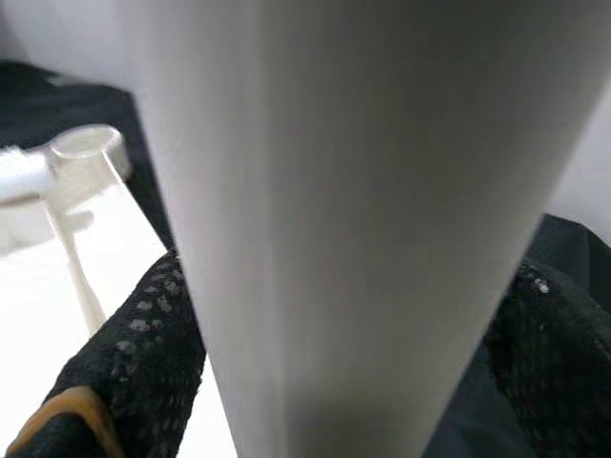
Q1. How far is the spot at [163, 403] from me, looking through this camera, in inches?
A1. 2.5 in

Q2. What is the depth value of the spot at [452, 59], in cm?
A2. 5.8 cm

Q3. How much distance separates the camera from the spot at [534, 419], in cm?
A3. 6.7 cm

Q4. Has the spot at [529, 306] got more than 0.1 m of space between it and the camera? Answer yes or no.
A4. no

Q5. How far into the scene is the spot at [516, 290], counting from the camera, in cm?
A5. 7.2 cm

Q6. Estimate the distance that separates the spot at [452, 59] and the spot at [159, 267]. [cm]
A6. 6.2 cm

